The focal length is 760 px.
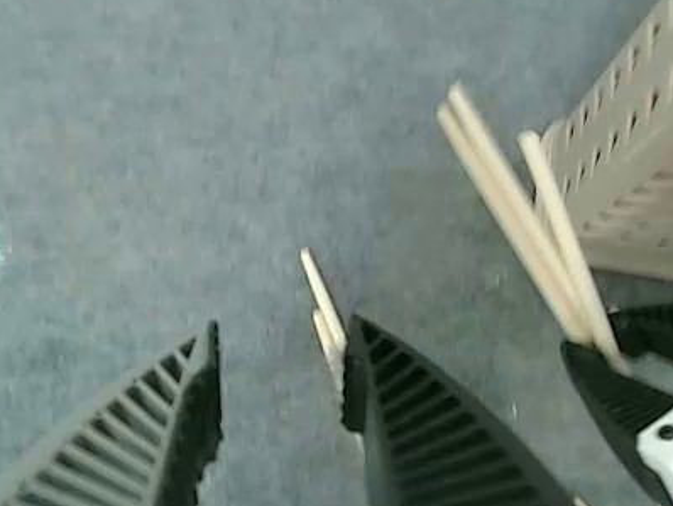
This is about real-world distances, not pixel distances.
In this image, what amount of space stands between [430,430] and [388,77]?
305 mm

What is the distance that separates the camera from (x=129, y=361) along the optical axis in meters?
0.334

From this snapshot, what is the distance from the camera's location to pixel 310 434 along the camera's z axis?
13.08 inches

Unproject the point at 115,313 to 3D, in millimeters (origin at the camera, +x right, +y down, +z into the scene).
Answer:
(-100, 28, 340)

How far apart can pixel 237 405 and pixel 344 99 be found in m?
0.158

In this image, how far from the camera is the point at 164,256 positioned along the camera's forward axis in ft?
1.147

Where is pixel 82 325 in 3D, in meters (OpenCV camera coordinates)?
(-0.114, 0.033, 0.337)

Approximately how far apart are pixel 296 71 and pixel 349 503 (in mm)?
206

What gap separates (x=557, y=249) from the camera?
10.17 inches

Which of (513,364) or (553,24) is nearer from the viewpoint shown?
(513,364)

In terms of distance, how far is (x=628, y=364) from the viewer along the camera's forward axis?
26.1cm

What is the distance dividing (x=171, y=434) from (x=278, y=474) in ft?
0.776

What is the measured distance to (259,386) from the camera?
336mm

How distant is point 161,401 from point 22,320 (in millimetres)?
256

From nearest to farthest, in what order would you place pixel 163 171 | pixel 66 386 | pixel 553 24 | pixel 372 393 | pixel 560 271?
pixel 372 393 < pixel 560 271 < pixel 66 386 < pixel 163 171 < pixel 553 24

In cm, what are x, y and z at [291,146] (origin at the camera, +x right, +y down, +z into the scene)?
(-2.2, -5.2, 37.1)

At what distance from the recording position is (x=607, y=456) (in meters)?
0.341

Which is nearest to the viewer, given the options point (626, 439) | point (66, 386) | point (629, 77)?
point (626, 439)

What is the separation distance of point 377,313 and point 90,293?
13.1 cm

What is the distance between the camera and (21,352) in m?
0.331

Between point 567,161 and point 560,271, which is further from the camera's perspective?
point 567,161

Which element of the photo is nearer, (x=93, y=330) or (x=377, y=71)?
(x=93, y=330)

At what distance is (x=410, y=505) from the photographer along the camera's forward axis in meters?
0.091
